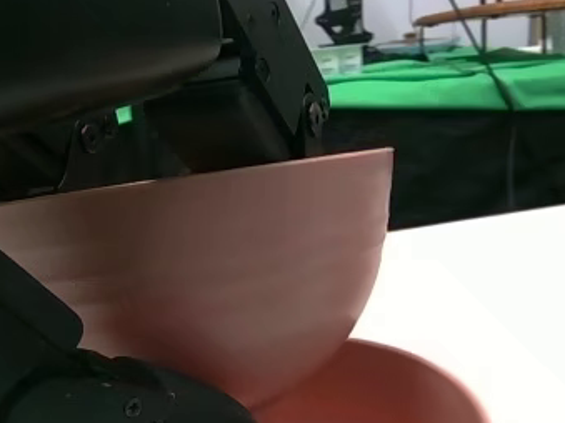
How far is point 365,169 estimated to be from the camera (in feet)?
0.438

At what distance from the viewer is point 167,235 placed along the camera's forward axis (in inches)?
4.46

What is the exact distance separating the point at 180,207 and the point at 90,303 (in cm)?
2.7

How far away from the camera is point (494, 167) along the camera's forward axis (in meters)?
0.927

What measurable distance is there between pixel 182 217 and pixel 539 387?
0.836ft

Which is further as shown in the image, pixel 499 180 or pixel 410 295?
pixel 499 180

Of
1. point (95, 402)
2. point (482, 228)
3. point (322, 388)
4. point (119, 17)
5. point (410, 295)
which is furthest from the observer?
point (482, 228)

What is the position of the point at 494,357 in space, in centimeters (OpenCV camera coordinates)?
(10.9, 7.6, 34.7)

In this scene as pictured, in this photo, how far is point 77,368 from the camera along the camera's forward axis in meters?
0.101

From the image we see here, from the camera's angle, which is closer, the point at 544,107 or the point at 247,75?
the point at 247,75

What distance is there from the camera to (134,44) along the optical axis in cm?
7.6

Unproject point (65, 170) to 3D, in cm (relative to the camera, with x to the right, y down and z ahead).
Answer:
(-4.6, -0.9, 13.7)

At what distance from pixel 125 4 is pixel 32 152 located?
0.067 meters

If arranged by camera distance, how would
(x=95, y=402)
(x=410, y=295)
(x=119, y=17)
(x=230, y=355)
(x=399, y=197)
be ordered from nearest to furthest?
1. (x=119, y=17)
2. (x=95, y=402)
3. (x=230, y=355)
4. (x=410, y=295)
5. (x=399, y=197)

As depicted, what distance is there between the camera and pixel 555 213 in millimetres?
612

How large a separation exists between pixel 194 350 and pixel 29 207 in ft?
0.133

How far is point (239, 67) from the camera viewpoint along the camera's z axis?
11.6 centimetres

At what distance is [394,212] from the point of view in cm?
90.7

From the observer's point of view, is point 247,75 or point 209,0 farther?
point 247,75

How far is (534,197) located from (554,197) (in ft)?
0.101

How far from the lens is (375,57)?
50.52 inches

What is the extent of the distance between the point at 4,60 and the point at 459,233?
54.3 centimetres

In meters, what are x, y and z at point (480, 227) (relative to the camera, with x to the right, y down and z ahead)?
(0.173, 0.014, 0.594)
